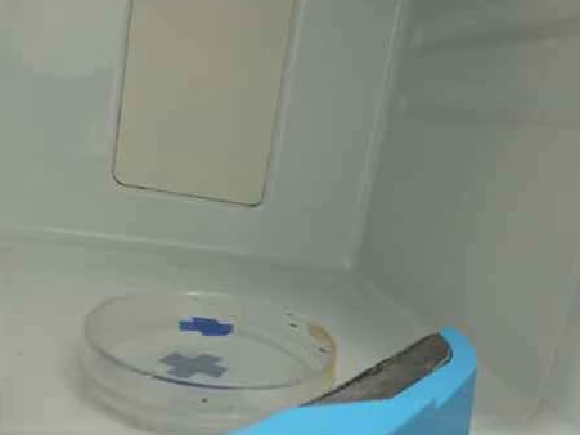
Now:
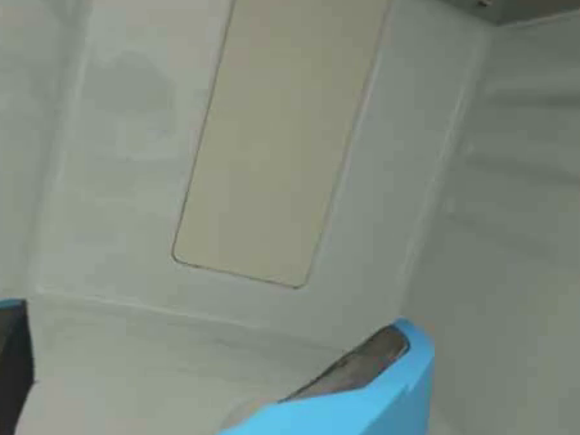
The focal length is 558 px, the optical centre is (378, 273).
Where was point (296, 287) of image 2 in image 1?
[253, 206]
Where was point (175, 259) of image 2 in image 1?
[118, 181]
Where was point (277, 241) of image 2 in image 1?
[225, 156]
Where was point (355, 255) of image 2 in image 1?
[311, 167]
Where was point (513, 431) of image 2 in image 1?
[482, 306]
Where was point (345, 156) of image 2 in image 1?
[287, 58]
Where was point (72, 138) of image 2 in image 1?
out of view
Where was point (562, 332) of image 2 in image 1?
[521, 192]
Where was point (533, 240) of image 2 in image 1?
[486, 109]
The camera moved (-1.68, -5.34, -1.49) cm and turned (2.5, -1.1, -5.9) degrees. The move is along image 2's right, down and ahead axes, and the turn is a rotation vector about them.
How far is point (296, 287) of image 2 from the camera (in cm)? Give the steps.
Match in image 1: (253, 206)
Lens distortion: small
Without the rotation = (253, 206) rotated by (-2.5, 1.1, 5.9) degrees = (271, 219)
Shift in y = 219 - 287 = -68 px
Pixels from centre = 219 - 273 = -54 px
Depth = (focal length · move down - pixels from centre · move ahead) / shift = (558 · (-5.34) - (-54) · (-1.49)) / (-68) = (-2979.72 - 80.46) / (-68) = -3060.18 / (-68) = 45.0 cm
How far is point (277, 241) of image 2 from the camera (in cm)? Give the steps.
Match in image 1: (225, 156)
Lens distortion: small
Without the rotation = (225, 156) rotated by (-2.5, 1.1, 5.9) degrees = (249, 167)
Shift in y = 167 - 241 = -74 px
Pixels from centre = 167 - 273 = -106 px
Depth = (focal length · move down - pixels from centre · move ahead) / shift = (558 · (-5.34) - (-106) · (-1.49)) / (-74) = (-2979.72 - 157.94) / (-74) = -3137.66 / (-74) = 42.4 cm
